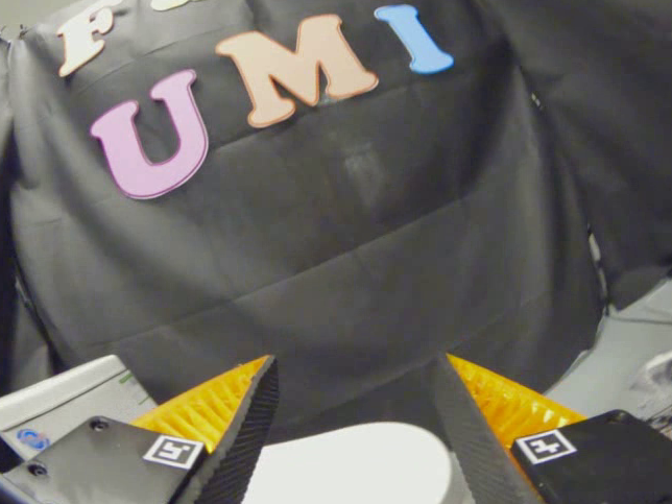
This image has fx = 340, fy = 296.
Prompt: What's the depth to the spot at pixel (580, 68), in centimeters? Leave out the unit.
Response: 72.2

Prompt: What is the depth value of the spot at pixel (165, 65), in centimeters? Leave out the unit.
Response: 64.9

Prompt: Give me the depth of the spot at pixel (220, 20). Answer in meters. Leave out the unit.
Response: 0.662

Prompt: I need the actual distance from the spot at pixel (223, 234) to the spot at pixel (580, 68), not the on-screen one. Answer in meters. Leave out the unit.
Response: 1.184

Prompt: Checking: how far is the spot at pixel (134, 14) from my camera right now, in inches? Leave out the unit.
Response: 24.5

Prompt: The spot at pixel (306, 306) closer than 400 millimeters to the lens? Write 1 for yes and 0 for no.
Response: 0

